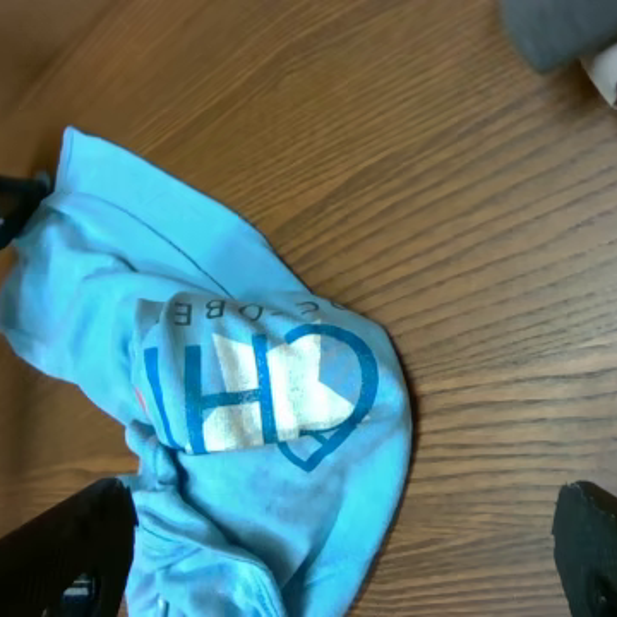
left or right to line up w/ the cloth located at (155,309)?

Left

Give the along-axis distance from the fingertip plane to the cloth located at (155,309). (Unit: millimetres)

Approximately 188mm

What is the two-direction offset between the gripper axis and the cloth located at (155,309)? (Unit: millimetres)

98mm to the left; 50mm down

